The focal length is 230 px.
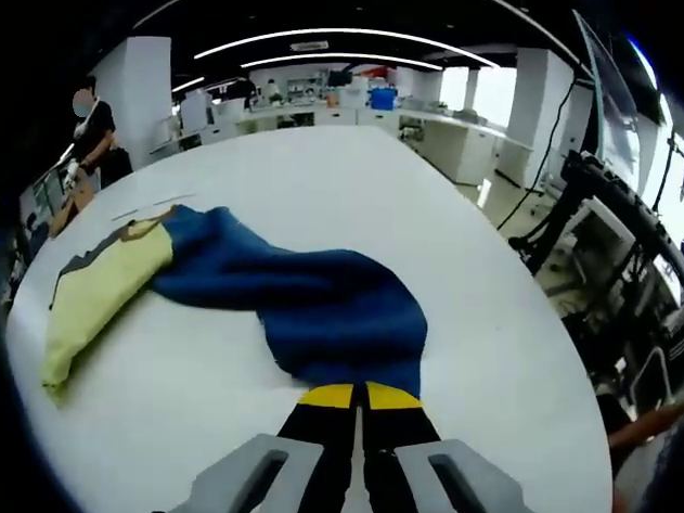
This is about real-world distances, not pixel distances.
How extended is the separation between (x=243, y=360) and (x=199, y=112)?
8.358 feet

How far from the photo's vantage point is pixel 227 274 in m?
0.175

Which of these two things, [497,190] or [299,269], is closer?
[299,269]

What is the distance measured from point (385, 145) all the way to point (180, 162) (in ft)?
2.271

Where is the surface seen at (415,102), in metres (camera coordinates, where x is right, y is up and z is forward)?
(1.344, 2.997, 3.541)

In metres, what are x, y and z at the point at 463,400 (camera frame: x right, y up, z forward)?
(0.074, -0.087, 0.106)

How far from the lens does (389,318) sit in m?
0.138

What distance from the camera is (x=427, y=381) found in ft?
0.393

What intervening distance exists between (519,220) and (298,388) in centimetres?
263.1

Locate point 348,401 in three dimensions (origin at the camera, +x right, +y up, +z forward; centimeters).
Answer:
(0.2, -6.1, 8.3)

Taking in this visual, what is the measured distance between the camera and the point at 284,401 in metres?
0.112

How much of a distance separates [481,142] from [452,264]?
107.84 inches

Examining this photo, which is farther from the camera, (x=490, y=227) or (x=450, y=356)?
(x=490, y=227)

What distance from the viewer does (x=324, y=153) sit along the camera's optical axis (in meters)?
0.488

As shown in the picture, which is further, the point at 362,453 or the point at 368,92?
the point at 368,92

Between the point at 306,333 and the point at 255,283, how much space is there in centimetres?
5.9

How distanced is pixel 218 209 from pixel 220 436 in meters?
0.232

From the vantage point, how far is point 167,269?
185 mm

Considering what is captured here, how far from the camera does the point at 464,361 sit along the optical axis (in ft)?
0.418

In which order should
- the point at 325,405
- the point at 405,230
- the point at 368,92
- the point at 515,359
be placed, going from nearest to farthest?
1. the point at 325,405
2. the point at 515,359
3. the point at 405,230
4. the point at 368,92

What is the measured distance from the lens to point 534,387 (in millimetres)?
101

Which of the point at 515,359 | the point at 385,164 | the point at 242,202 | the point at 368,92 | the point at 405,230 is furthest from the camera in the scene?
the point at 368,92

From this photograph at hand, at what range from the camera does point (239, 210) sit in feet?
0.942
